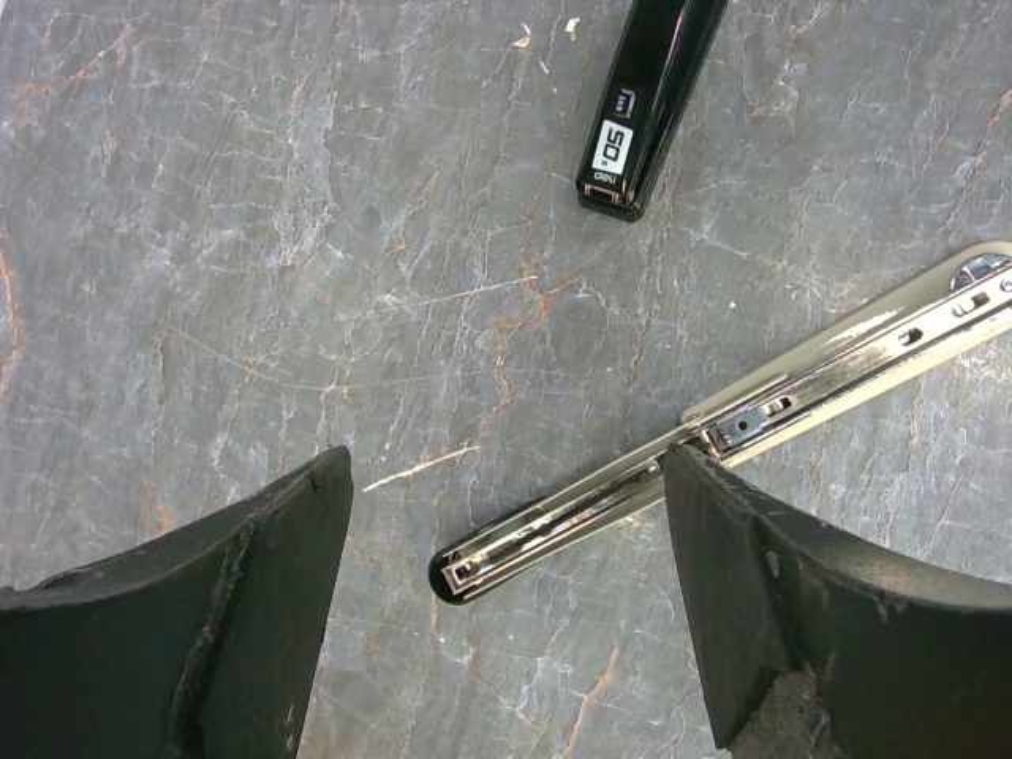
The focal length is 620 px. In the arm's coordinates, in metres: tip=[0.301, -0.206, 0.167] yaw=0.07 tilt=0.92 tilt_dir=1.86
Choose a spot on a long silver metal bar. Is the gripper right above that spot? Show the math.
Long silver metal bar: pixel (951, 309)
Where the gripper would land: (601, 428)
Error right in the picture ≈ 0.144 m
Error up in the picture ≈ 0.049 m
Picture right, in the arm's axes = (cos(yaw), sin(yaw)) = (cos(0.07), sin(0.07)) = (0.998, 0.070)
Picture up, in the arm's axes = (-sin(yaw), cos(yaw)) = (-0.070, 0.998)
Move = error right × picture right + error up × picture up = 0.144 × (0.998, 0.070) + 0.049 × (-0.070, 0.998) = (0.140, 0.059) m
Goal = tip + move = (0.301, -0.206) + (0.140, 0.059) = (0.441, -0.147) m
Length of the move = √(0.140² + 0.059²) = 0.152 m
Lined up (within 0.02 m)? 0.152 ≥ 0.02, so no
